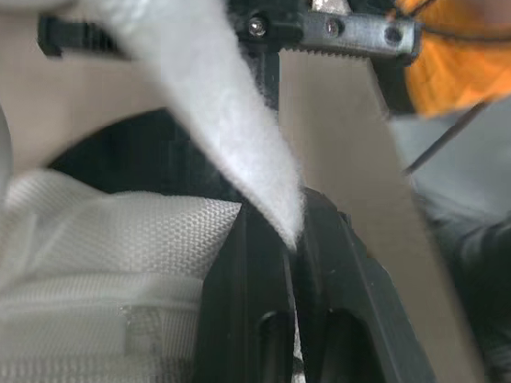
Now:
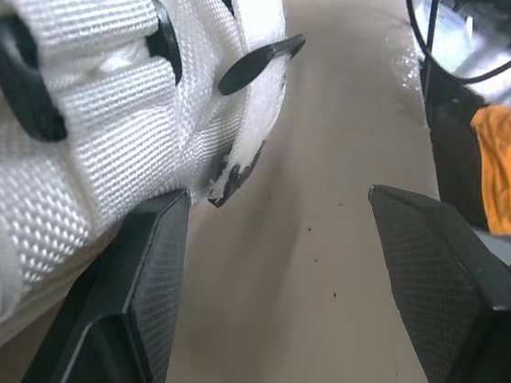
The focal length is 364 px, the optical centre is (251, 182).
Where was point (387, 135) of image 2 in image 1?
[364, 147]
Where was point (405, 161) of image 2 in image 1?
[386, 172]
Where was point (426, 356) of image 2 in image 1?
on the gripper
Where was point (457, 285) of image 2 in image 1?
on the gripper
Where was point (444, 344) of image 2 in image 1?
on the gripper
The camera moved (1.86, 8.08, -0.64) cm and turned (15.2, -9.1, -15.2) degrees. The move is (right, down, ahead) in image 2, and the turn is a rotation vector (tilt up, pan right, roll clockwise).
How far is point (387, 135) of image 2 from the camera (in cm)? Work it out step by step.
Match in image 1: (364, 147)
Lens distortion: small
Without the rotation = (364, 147) rotated by (-15.2, 9.1, 15.2) degrees = (427, 286)
Parallax in y = 286 - 135 = 151 px
Pixels from centre = 286 - 182 = 104 px
Depth = (focal length * move down - pixels from centre * move ahead) / parallax = (364 * 8.08 - 104 * (-0.64)) / 151 = (2941.12 - (-66.56)) / 151 = 3007.68 / 151 = 19.9 cm
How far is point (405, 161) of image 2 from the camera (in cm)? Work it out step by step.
Match in image 1: (386, 172)
Lens distortion: small
Without the rotation = (386, 172) rotated by (-15.2, 9.1, 15.2) degrees = (448, 322)
Parallax in y = 322 - 161 = 161 px
Pixels from centre = 322 - 182 = 140 px
Depth = (focal length * move down - pixels from centre * move ahead) / parallax = (364 * 8.08 - 140 * (-0.64)) / 161 = (2941.12 - (-89.6)) / 161 = 3030.72 / 161 = 18.8 cm
